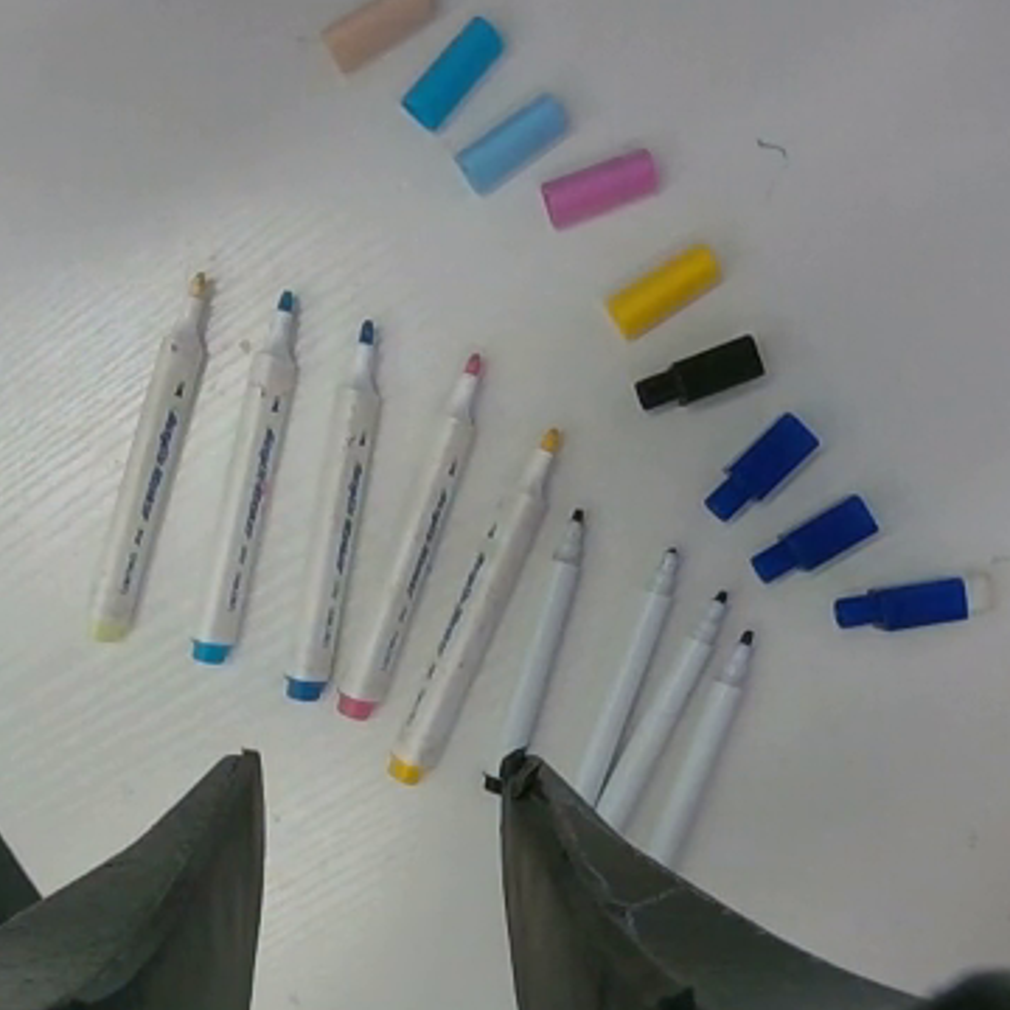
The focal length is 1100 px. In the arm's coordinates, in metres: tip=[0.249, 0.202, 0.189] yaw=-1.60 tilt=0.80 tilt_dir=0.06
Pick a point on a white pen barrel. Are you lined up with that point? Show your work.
White pen barrel: at (722, 699)
Spot straight below the gripper: (439, 647)
Gap right in the picture ≈ 0.081 m
Gap up in the picture ≈ -0.015 m
Picture right, in the arm's axes = (cos(yaw), sin(yaw)) = (cos(-1.60), sin(-1.60)) = (-0.029, -1.000)
Picture up, in the arm's axes = (-sin(yaw), cos(yaw)) = (1.000, -0.029)
Move = gap right · picture right + gap up · picture up = 0.081 · (-0.029, -1.000) + (-0.015) · (1.000, -0.029) = (-0.017, -0.081) m
Target = tip + move = (0.249, 0.202) + (-0.017, -0.081) = (0.232, 0.121) m
Distance to move = √((-0.017)² + (-0.081)²) = 0.083 m
Lined up (within 0.02 m)? 0.083 ≥ 0.02, so no
